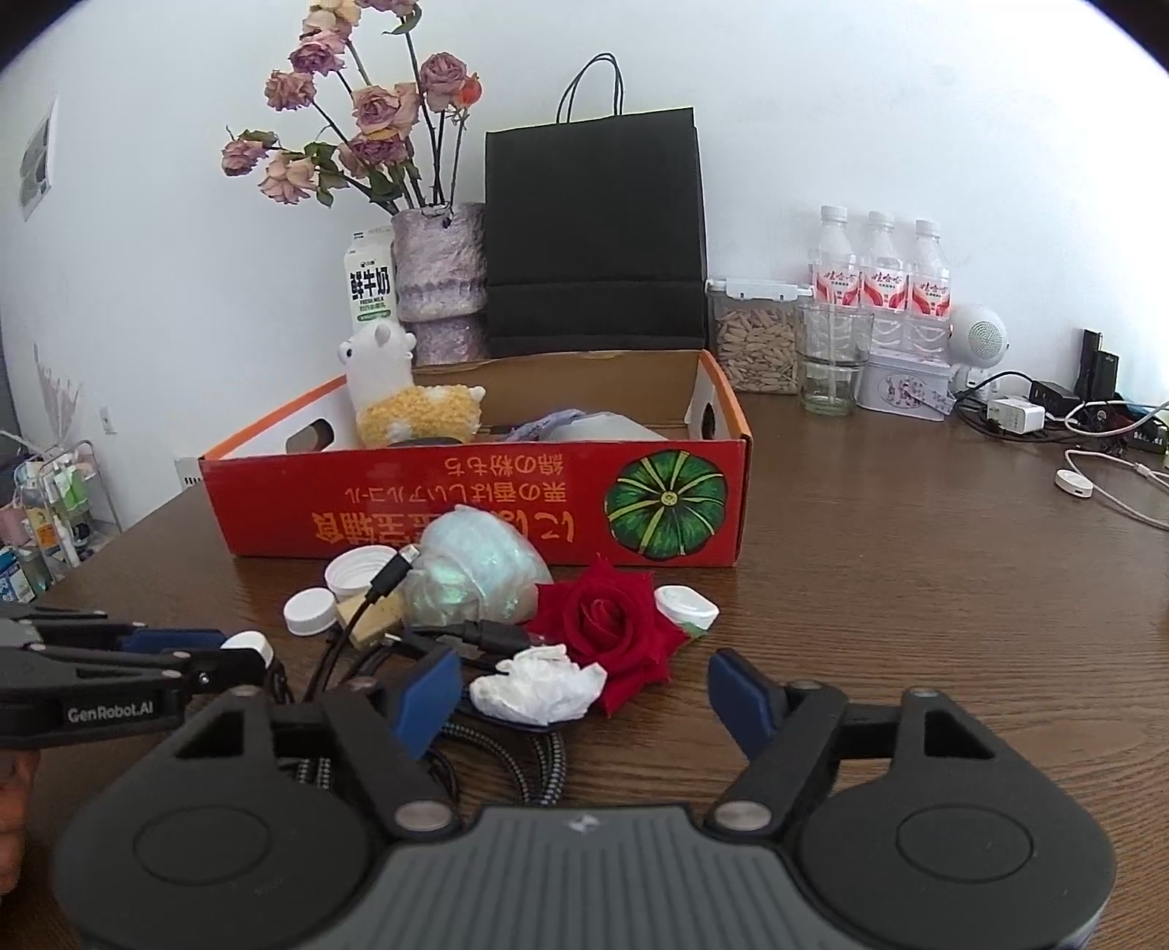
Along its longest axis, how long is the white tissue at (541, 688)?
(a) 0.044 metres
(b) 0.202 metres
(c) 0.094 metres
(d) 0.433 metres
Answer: a
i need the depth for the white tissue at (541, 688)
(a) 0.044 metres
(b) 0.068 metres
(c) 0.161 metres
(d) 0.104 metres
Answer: c
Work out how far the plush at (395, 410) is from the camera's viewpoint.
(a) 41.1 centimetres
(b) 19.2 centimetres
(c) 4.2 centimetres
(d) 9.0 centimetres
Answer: a
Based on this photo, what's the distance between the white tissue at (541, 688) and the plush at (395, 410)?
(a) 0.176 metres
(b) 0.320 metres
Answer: b
